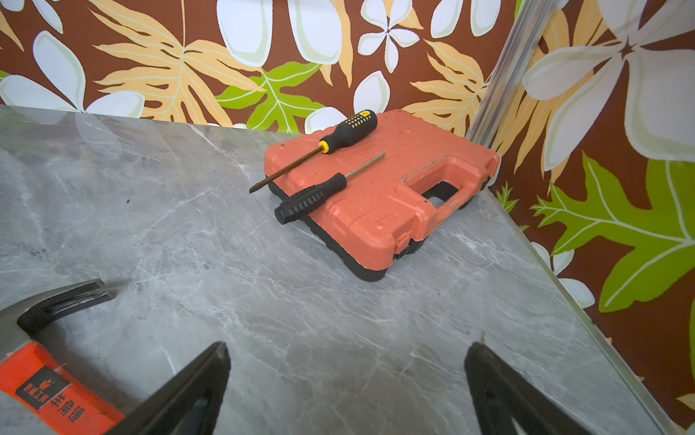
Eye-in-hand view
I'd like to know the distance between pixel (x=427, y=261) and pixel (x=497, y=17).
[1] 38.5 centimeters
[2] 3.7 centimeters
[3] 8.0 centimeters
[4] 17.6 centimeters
1
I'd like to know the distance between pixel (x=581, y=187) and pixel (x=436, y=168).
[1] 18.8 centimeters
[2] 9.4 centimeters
1
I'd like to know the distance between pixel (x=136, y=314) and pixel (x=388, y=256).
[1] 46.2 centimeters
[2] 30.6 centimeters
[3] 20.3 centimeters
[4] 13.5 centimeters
3
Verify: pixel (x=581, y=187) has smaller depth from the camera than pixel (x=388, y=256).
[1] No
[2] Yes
1
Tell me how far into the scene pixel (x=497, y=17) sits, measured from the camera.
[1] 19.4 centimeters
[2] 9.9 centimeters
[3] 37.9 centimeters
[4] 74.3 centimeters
3
